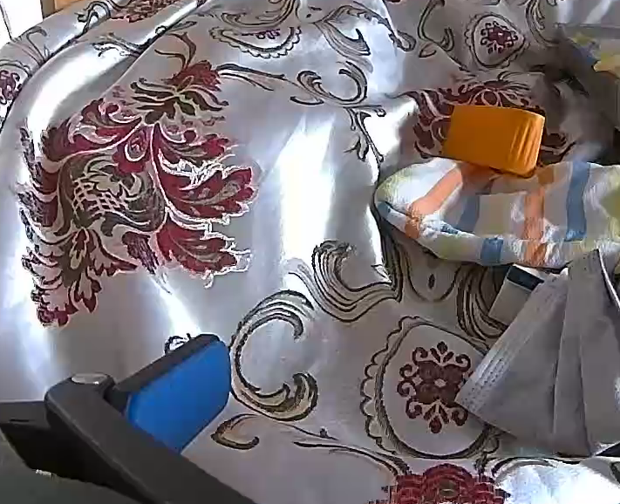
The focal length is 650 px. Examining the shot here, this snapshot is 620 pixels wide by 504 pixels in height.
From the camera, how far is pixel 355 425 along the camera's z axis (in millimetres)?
267

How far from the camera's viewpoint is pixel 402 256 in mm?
371

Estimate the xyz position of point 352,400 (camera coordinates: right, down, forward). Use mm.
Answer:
(17, 64, 277)

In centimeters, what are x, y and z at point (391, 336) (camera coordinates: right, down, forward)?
(3.7, 4.0, 30.4)

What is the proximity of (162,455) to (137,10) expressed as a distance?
1.751 feet

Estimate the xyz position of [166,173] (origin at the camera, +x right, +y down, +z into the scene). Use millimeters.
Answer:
(-79, -41, 350)

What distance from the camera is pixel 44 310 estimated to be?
11.63 inches

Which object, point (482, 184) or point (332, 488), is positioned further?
point (482, 184)

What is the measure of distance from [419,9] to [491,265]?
0.413 meters

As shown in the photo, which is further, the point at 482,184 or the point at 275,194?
the point at 482,184

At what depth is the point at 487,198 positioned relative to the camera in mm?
379

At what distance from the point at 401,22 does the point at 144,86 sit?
35.3 cm

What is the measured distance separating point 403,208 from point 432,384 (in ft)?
0.364

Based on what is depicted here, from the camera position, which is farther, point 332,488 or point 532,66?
point 532,66

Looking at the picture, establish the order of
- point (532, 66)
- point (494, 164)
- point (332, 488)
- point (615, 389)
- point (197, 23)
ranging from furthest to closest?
point (532, 66)
point (197, 23)
point (494, 164)
point (615, 389)
point (332, 488)

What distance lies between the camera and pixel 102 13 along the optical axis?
57.1 centimetres

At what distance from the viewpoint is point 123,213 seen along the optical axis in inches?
12.94

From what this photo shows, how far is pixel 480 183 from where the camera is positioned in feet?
1.308

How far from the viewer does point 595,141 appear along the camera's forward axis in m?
0.477

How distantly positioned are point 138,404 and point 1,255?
22.2 centimetres

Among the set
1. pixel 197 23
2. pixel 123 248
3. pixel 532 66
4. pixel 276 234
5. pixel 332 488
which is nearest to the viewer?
pixel 332 488

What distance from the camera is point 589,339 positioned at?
0.822 feet

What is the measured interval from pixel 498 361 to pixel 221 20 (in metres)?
0.372
